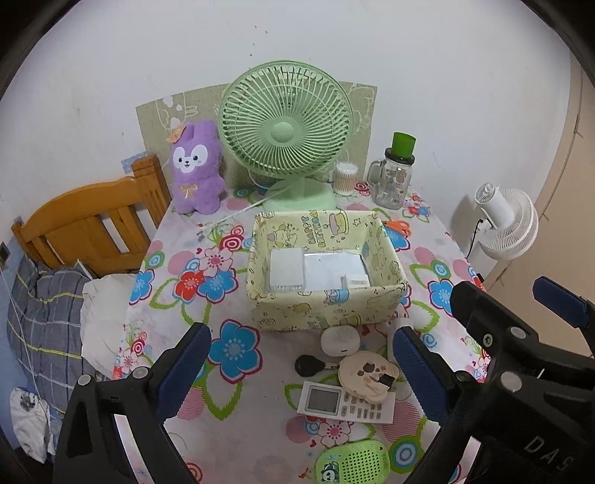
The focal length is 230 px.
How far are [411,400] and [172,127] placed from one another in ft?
2.377

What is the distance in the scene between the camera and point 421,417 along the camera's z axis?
0.227 metres

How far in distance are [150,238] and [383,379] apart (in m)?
0.773

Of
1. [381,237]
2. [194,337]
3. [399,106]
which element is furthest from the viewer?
[399,106]

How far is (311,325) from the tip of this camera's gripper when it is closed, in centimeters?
18.5

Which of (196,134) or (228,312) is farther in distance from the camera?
(196,134)

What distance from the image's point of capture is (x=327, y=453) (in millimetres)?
201

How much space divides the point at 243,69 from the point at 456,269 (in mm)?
637

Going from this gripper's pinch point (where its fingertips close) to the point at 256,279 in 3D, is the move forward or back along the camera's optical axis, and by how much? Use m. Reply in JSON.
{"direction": "forward", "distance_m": 0.150}

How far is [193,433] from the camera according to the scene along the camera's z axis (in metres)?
0.211

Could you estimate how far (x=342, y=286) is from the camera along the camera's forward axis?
368 millimetres

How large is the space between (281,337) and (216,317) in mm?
108

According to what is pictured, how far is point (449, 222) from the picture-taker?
0.801 m

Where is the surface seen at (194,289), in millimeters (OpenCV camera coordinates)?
(-183, 50, 364)

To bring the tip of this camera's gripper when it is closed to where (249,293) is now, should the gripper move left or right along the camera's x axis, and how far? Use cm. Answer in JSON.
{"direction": "left", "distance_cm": 5.6}

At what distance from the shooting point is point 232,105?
0.280 meters

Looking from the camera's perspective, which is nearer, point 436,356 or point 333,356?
point 436,356

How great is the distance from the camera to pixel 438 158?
583mm

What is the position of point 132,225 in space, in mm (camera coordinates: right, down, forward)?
(-528, -109, 576)

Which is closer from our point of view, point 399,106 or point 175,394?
point 175,394

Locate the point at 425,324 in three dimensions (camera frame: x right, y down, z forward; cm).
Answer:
(20.5, 10.5, 32.5)

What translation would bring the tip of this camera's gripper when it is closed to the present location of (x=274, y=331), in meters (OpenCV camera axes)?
(-0.037, 0.068, 0.191)

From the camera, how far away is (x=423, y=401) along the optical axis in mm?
69

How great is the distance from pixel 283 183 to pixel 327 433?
53.2 centimetres

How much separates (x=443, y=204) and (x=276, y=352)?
79.3 centimetres

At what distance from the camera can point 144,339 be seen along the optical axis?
296 millimetres

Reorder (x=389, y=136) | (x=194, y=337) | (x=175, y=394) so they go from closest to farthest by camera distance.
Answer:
1. (x=175, y=394)
2. (x=194, y=337)
3. (x=389, y=136)
